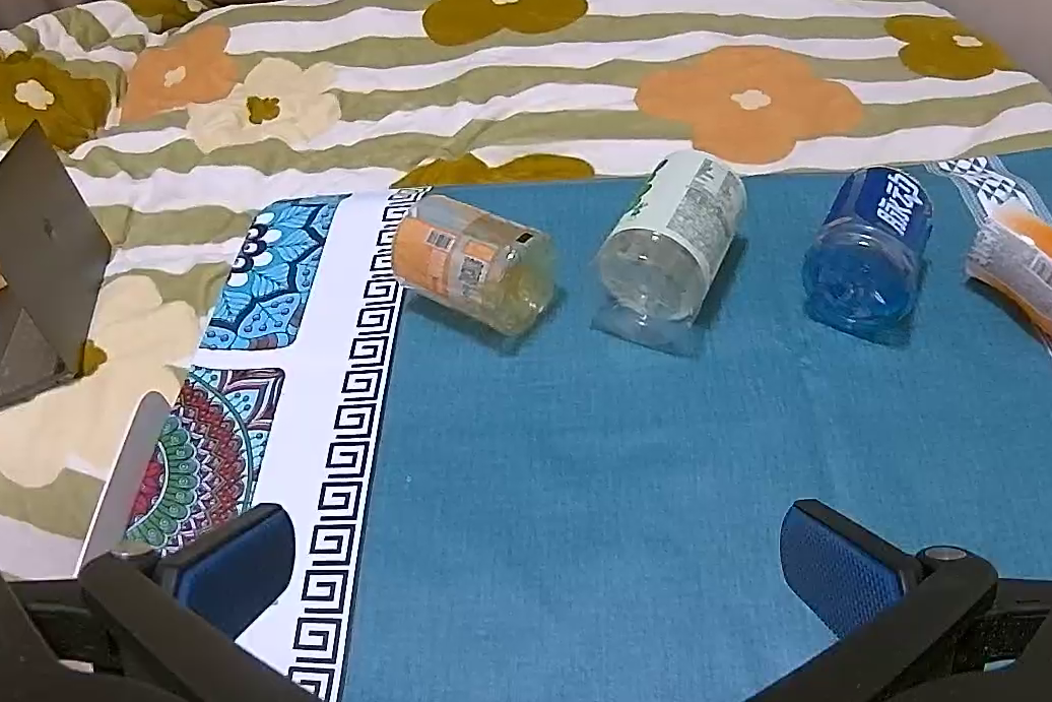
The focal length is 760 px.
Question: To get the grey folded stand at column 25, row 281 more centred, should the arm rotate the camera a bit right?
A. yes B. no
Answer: B. no

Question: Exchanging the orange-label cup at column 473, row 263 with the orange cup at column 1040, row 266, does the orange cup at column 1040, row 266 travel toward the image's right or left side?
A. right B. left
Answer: B. left

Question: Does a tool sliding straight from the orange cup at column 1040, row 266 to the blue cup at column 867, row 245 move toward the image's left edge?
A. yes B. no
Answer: A. yes

